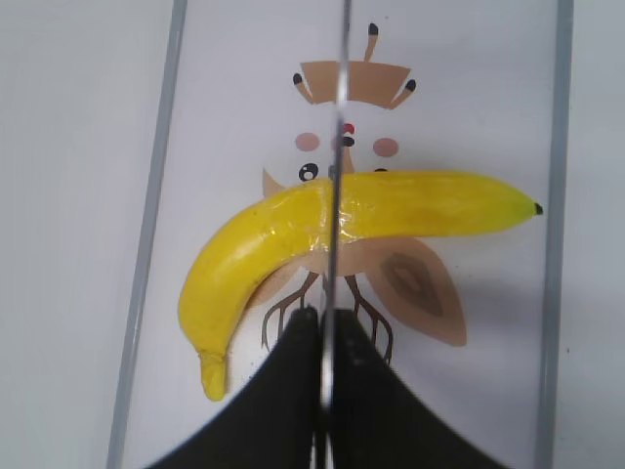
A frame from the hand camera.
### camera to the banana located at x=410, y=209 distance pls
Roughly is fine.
The banana located at x=410, y=209 sits about 22 cm away.

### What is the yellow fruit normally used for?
Eating as a snack

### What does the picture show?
A yellow banana lies on a white surface printed with a brown cartoon animal, with a dark gripper and a thin grey vertical strip in front.

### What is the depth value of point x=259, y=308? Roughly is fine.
Depth: 25 cm.

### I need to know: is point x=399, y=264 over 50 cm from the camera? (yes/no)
no

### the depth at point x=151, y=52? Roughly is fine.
I'd say 28 cm.

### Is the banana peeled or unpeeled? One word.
Unpeeled

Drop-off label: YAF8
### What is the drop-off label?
The drop-off label is YAF8.

